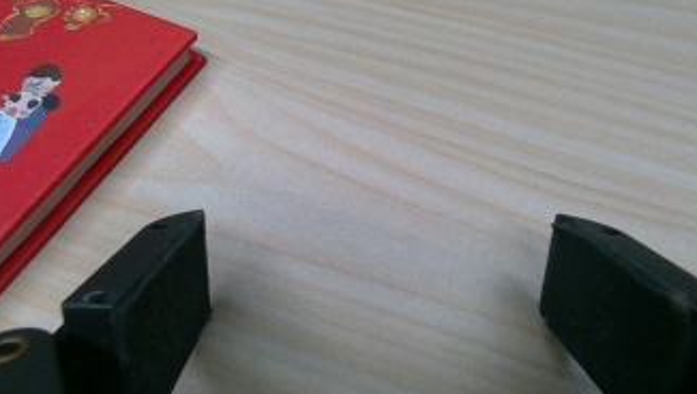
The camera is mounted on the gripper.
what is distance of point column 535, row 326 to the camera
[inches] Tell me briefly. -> Measured from the camera, point column 535, row 326 is 4.0in away.
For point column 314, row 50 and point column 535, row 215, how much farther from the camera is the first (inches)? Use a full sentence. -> Along the optical axis, point column 314, row 50 is offset behind point column 535, row 215 by 1.1in.
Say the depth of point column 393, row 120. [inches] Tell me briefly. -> The depth of point column 393, row 120 is 5.1in.
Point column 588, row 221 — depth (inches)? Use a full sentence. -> The range from the camera to point column 588, row 221 is 3.4in.
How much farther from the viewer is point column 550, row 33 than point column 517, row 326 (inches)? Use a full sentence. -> Seen from the camera, point column 550, row 33 lies further off than point column 517, row 326 by about 1.9in.
